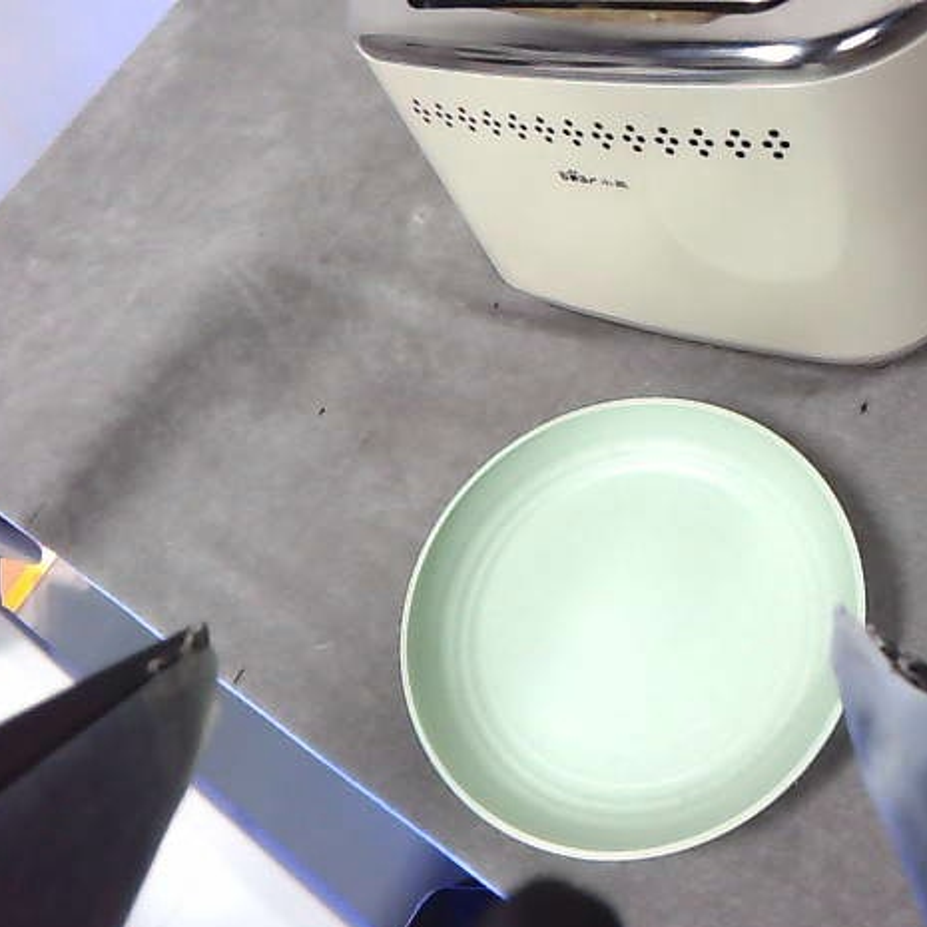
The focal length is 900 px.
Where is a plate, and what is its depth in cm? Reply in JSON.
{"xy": [636, 620], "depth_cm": 39.1}
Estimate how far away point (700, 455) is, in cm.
41.8
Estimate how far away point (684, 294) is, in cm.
40.2
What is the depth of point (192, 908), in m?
0.41
